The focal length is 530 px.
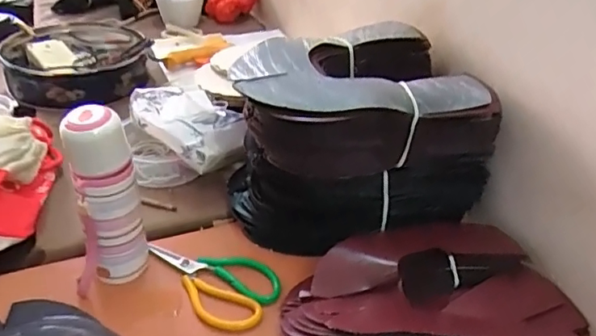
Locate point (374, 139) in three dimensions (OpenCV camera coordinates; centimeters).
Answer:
(8.3, -3.1, 57.3)

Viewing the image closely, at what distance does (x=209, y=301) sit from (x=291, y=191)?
0.521 feet

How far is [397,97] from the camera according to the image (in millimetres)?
566

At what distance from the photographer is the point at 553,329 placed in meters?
0.563

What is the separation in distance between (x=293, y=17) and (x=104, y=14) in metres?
0.433

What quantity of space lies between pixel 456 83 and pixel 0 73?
3.297 ft

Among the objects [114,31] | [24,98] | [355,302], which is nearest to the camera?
[355,302]

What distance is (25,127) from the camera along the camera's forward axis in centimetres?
69.8

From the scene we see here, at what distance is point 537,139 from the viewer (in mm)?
642

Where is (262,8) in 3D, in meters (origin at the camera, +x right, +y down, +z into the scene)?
(-0.084, -0.374, 1.231)

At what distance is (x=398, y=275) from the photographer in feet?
1.903

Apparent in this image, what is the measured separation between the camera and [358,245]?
590 mm

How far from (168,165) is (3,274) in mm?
242

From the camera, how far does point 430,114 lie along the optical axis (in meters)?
0.564

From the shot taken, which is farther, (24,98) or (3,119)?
(24,98)

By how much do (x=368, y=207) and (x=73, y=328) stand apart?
35.1cm

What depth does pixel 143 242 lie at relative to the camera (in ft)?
2.042

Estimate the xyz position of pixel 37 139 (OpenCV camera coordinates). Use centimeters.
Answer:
(-36.0, -4.0, 72.6)

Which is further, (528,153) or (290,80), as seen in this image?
(528,153)

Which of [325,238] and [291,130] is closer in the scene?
[291,130]

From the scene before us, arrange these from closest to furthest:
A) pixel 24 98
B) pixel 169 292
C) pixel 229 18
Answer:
pixel 169 292
pixel 24 98
pixel 229 18

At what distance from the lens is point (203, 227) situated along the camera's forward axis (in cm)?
70.1

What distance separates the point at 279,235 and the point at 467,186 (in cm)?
24.1
